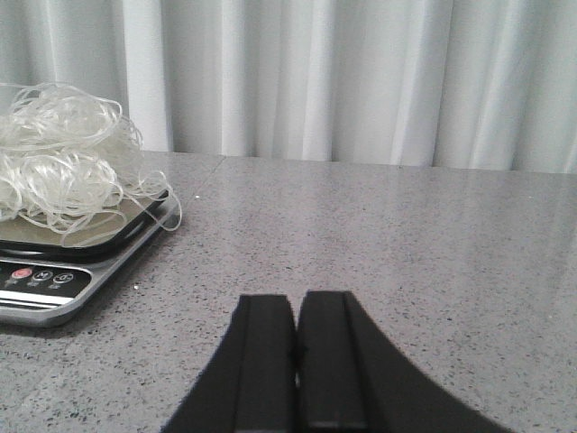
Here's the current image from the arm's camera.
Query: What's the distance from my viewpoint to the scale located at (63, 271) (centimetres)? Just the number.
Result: 30.2
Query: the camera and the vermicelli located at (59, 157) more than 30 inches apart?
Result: no
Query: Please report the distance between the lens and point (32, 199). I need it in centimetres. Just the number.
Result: 33.4
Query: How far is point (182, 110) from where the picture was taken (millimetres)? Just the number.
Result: 712
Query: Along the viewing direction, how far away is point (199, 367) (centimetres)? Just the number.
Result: 25.2
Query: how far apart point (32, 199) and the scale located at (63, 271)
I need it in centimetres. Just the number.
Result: 7.0
